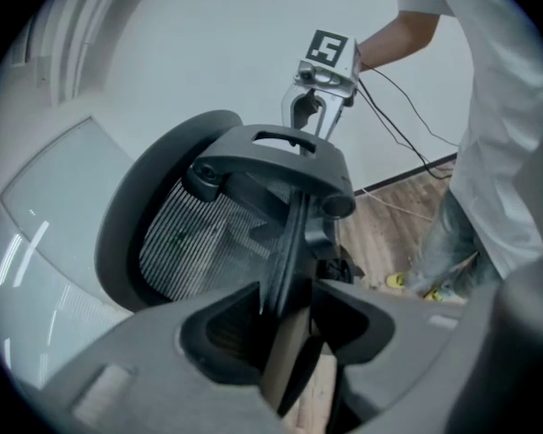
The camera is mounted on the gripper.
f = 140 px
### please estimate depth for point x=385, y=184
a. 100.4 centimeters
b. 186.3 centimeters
a

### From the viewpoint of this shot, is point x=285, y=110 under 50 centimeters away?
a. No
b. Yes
b

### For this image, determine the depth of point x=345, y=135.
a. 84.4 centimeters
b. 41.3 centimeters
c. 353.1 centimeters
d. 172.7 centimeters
a

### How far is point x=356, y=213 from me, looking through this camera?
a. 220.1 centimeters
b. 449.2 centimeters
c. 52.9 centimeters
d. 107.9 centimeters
d

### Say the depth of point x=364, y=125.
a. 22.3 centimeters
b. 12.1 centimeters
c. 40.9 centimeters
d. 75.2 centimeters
d

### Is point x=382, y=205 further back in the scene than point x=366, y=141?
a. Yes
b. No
a

